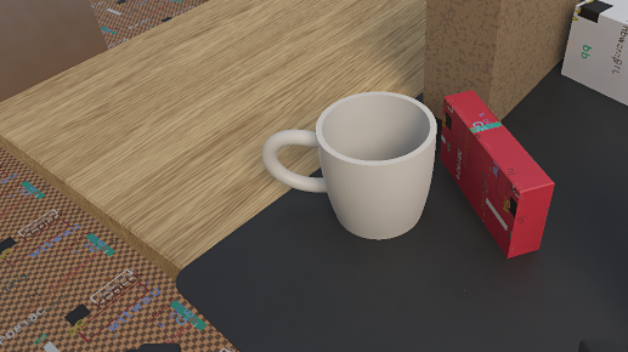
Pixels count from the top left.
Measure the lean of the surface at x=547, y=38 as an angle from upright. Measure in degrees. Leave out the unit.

0

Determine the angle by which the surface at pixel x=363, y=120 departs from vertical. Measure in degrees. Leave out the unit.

2

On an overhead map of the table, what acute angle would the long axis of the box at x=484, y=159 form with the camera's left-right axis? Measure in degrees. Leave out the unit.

76

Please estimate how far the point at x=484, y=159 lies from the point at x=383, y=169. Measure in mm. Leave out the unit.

69

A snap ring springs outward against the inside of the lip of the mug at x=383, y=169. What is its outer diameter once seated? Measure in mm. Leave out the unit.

65

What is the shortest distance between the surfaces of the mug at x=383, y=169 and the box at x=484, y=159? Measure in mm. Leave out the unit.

22

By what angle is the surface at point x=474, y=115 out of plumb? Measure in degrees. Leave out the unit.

90

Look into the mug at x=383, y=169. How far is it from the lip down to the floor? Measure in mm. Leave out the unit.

62

